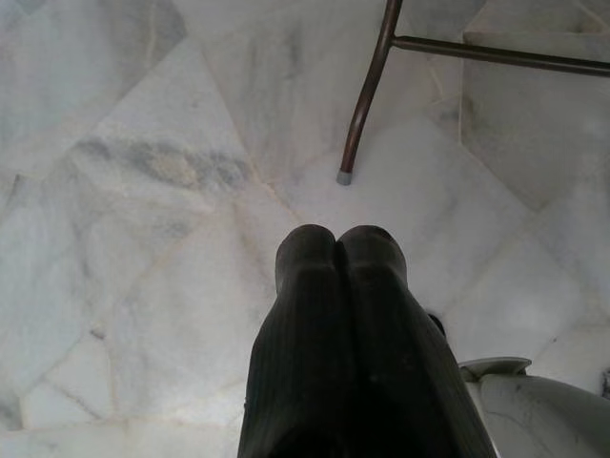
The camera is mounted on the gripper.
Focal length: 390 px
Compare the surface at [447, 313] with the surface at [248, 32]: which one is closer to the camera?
surface at [447, 313]

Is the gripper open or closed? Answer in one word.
Closed

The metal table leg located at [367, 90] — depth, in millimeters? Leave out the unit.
593

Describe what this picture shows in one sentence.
A dark two-fingered gripper points out over a pale marble-like floor, with a thin brown metal leg and crossbar at the top right and a pale rounded object at the bottom right.

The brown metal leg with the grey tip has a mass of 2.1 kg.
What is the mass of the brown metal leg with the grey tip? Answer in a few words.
2.1 kg

